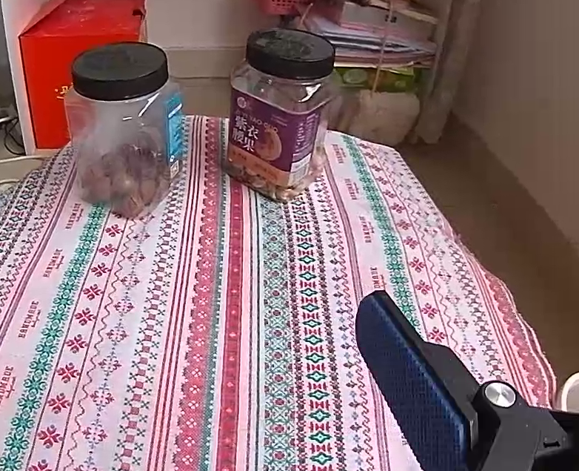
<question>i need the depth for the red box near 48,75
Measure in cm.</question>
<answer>81.9</answer>
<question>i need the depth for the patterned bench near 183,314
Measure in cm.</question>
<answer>37.9</answer>
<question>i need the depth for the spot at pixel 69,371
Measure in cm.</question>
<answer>31.3</answer>
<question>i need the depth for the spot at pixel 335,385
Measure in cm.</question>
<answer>35.5</answer>
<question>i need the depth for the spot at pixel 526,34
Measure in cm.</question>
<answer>85.8</answer>
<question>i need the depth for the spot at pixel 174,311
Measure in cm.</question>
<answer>37.8</answer>
